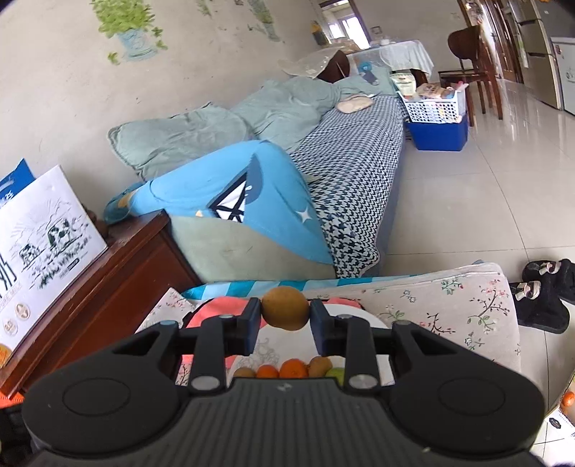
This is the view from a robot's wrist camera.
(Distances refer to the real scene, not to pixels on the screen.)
distance the point at <81, 290> and the point at <177, 240>
A rough figure will do. Say it as you would aloud.
Answer: twenty-five centimetres
distance the point at <198, 233> and the point at <363, 41>
A rough figure will do. Say it as you would aloud.
Answer: four hundred fifty-two centimetres
distance the point at <405, 46> and the point at <236, 279>
A rough figure will do. Say it as you would aloud.
Answer: two hundred twenty-six centimetres
distance from camera to the point at <177, 240>? A rough figure will do. Say it as you would aloud.
Answer: fifty-five centimetres
